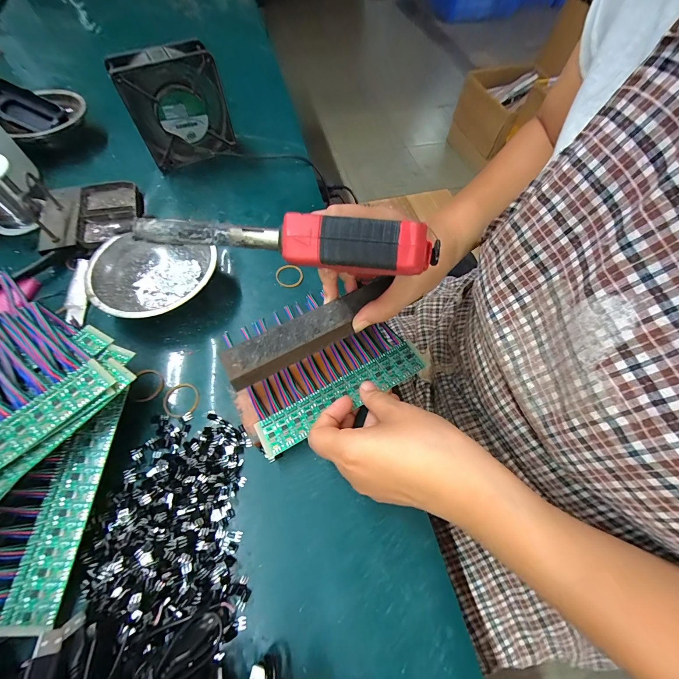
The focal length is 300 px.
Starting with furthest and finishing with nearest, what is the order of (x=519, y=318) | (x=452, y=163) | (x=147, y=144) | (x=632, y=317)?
(x=452, y=163), (x=147, y=144), (x=519, y=318), (x=632, y=317)

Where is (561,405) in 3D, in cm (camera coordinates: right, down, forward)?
(13.2, 3.9, 17.8)

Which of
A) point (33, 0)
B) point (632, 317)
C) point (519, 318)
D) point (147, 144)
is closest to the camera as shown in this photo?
point (632, 317)

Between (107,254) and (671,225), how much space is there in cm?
44.7

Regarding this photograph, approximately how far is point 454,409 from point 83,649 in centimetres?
33.1

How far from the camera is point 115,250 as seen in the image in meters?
0.333

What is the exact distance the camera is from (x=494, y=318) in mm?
225

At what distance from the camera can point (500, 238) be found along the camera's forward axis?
222 mm

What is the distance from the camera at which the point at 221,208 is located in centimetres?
40.5

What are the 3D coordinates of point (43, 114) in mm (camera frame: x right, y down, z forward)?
(-446, -338, 452)

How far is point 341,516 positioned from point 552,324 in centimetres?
20.8

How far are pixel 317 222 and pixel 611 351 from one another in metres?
0.164

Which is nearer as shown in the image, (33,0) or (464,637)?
(464,637)

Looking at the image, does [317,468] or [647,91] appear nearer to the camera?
[647,91]

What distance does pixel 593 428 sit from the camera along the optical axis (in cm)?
15.9

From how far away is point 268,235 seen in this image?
17.3 centimetres

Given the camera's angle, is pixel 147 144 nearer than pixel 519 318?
No

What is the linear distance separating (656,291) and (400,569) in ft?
0.778

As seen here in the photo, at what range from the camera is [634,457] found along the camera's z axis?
145 millimetres

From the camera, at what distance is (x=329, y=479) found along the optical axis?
0.254 metres

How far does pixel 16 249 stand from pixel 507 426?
58.4 centimetres

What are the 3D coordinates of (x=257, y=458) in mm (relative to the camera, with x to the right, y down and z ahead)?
(-71, 103, 261)

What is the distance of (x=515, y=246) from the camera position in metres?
0.206
